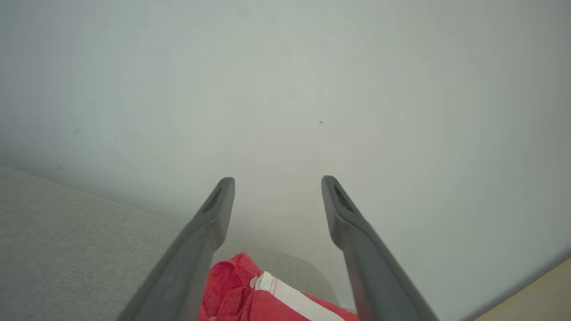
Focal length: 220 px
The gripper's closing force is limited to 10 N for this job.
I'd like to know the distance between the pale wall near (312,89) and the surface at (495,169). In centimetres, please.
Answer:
41.7 cm
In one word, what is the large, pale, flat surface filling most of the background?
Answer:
Wall
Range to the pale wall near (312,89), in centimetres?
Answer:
37.0 cm
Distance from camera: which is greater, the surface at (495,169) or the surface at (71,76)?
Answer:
the surface at (495,169)
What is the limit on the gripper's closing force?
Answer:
The closing force is limited to 10 N.
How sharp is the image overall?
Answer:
Somewhat soft and slightly blurry
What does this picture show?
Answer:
Two dark gripper fingers are in front of a pale wall, with a bright red item with a white stripe below and a grey surface at the left.
